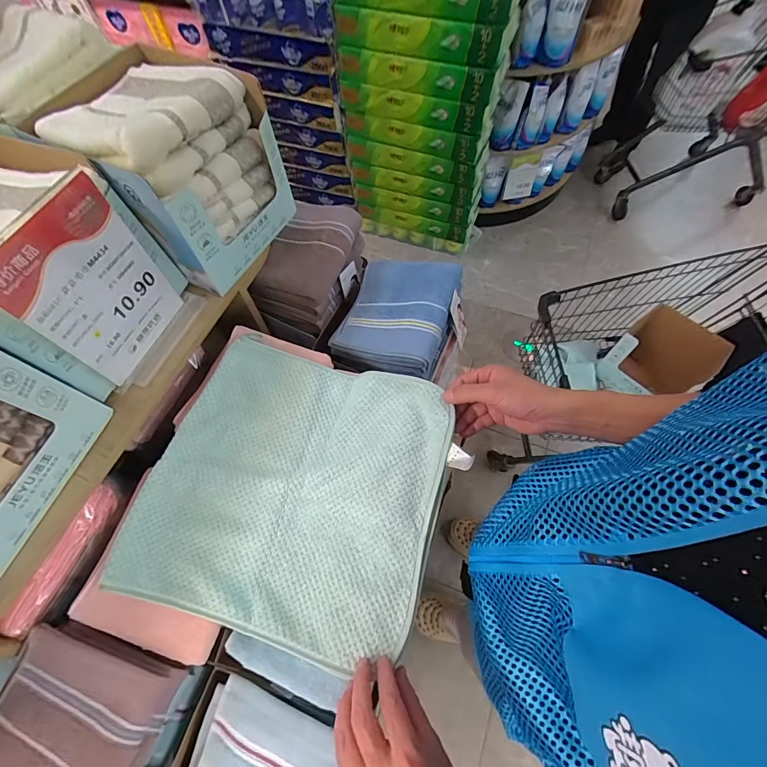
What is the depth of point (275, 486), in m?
0.442
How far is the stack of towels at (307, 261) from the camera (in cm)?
67.0
